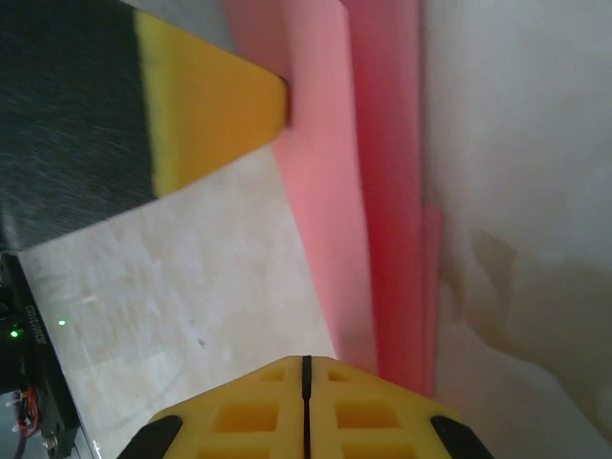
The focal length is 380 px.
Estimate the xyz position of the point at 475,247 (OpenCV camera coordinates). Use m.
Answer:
(0.037, 0.003, 0.081)

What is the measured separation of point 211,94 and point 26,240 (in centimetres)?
4.9

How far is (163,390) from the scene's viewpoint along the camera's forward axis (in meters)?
0.184

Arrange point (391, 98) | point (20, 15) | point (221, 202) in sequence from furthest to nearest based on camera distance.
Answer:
1. point (221, 202)
2. point (391, 98)
3. point (20, 15)

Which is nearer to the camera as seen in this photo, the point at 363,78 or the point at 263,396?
the point at 263,396

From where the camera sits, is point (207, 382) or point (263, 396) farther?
point (207, 382)

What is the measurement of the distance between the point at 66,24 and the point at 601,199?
0.323 feet

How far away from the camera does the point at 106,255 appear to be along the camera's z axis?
215 mm

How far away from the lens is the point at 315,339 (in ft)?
0.376

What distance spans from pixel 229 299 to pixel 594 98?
0.393ft

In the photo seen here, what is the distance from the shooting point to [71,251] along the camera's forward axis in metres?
0.256

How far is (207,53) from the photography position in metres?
0.075

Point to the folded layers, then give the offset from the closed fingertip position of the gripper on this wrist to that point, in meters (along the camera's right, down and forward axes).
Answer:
(382, 190), offset (0.018, -0.046, -0.001)

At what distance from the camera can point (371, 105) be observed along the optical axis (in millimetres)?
93

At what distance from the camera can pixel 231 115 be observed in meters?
0.084

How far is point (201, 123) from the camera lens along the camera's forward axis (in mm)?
79

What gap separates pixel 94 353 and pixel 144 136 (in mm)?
224

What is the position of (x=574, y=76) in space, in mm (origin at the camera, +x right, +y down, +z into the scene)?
(48, -28, 67)
